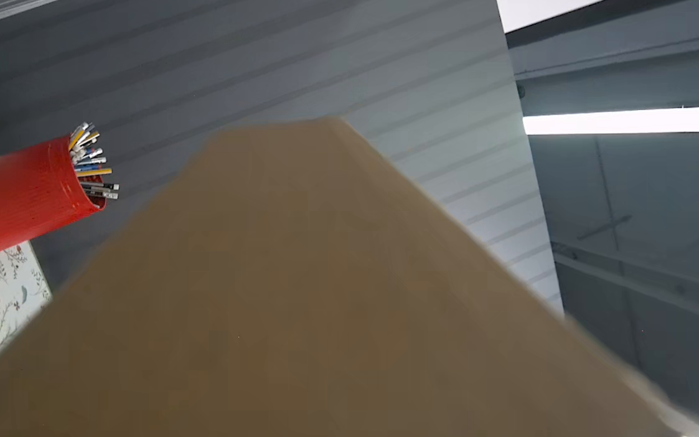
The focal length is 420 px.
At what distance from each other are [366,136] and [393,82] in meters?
0.107

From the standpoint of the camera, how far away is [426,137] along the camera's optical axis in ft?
2.778

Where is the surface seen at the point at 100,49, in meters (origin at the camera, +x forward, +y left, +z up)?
(0.624, 0.419, 0.266)

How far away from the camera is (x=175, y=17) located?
657 millimetres

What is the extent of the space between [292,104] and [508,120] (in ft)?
1.438

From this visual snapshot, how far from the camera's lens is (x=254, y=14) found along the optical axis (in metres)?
0.702

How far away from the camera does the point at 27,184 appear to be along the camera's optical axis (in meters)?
0.415

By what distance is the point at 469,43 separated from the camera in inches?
33.43

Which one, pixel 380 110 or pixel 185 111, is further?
pixel 380 110

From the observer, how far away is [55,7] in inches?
23.28

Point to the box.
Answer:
[286,362]

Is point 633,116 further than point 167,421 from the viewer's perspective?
Yes

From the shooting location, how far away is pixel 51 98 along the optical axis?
0.609 m

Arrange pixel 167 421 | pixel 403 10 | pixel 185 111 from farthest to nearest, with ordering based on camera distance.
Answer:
1. pixel 403 10
2. pixel 185 111
3. pixel 167 421

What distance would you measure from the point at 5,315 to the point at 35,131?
306 mm

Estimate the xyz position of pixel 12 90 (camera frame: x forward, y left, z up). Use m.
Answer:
(0.587, 0.556, 0.196)

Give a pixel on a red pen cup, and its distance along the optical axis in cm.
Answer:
[14,203], 41.5 cm

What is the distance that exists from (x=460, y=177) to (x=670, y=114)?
1.360 meters

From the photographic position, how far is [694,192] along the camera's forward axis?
271.2 cm
